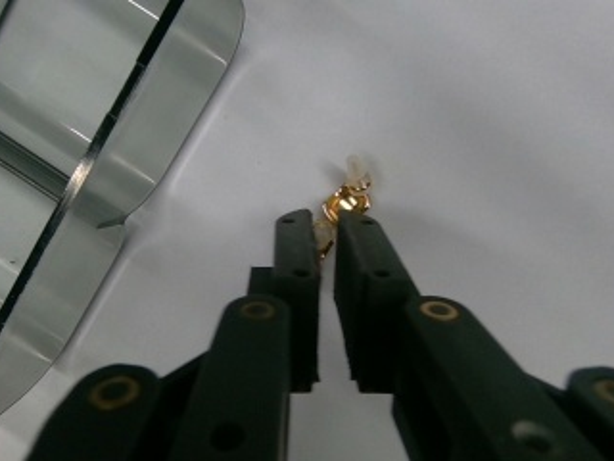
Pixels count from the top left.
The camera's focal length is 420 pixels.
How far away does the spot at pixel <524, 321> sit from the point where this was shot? 12.0 cm
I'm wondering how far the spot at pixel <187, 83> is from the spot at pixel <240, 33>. 1.9 cm
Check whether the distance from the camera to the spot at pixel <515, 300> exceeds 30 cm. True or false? false
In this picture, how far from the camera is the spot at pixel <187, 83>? 11.1 cm
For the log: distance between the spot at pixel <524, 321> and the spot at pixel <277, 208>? 7.7 cm
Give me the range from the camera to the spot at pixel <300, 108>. 11.2 cm
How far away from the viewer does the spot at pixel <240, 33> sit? 10.9 cm
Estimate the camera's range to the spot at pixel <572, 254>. 11.7 cm
